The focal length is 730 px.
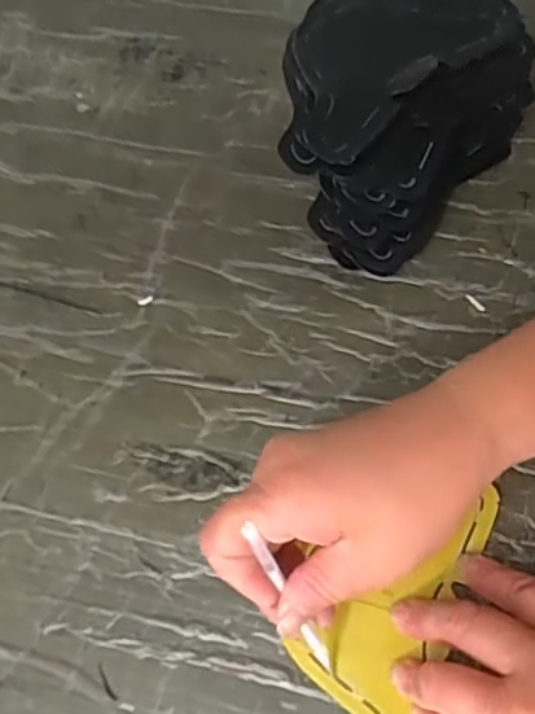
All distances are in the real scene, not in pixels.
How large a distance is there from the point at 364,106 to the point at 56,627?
303 millimetres

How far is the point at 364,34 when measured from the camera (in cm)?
39.4

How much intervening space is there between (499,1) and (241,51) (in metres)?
0.206

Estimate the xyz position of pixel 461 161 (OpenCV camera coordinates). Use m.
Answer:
(0.123, -0.125, 0.441)

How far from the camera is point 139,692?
0.368 m

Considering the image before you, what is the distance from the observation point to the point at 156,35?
547 millimetres

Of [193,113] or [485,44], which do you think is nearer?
[485,44]

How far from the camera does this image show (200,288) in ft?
1.488

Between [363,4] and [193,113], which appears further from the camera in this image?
[193,113]

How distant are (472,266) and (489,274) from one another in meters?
0.011

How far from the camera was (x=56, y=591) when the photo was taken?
1.292 feet

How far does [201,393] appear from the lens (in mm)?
426

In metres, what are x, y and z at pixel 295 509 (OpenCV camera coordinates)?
(0.013, 0.057, 0.288)

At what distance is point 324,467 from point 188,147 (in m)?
0.297

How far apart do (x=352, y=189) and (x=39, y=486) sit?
232mm

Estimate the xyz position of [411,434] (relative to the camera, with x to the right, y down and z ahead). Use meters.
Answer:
(0.058, 0.029, 0.289)

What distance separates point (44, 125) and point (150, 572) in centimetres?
31.9

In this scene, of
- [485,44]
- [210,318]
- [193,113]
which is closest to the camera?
[485,44]

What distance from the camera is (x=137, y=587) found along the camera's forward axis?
389 millimetres

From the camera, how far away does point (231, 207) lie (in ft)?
1.550

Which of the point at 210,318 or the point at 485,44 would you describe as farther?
the point at 210,318

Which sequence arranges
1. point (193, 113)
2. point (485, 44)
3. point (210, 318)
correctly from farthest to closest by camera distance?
point (193, 113)
point (210, 318)
point (485, 44)

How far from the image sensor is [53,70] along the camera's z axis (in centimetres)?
54.6
